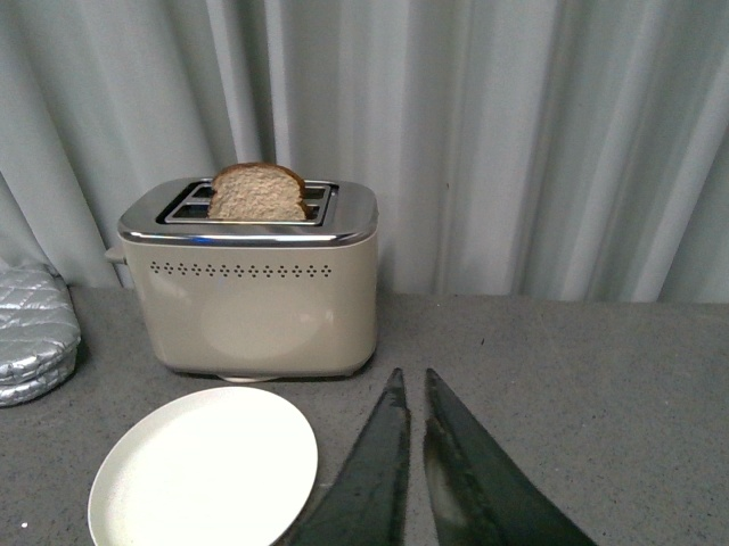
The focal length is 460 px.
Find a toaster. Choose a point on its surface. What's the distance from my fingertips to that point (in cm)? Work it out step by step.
Where the fingertips would meet: pixel (400, 380), depth ≈ 10.0 cm
Toaster: pixel (246, 300), depth ≈ 44.0 cm
Forward = object depth - fingertip depth = 44.0 - 10.0 = 34.0 cm
Right of the fingertips ≈ -12.3 cm
Down from the fingertips ≈ -0.1 cm
Distance = √(forward² + right² + down²) = √(34.0² + (-12.3)² + (-0.1)²) = 36.2 cm
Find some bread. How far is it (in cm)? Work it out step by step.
Position in the image: (252, 192)
Opposite edges: (213, 192), (303, 192)
Span in the image = 303 - 213 = 90 px
Real span ≈ 9.0 cm
Distance from the camera = focal length · real span / span in the image = 460 · 9.0 / 90 = 46.0 cm
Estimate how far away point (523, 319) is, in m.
0.62
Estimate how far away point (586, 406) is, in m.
0.47
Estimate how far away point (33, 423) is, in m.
0.45
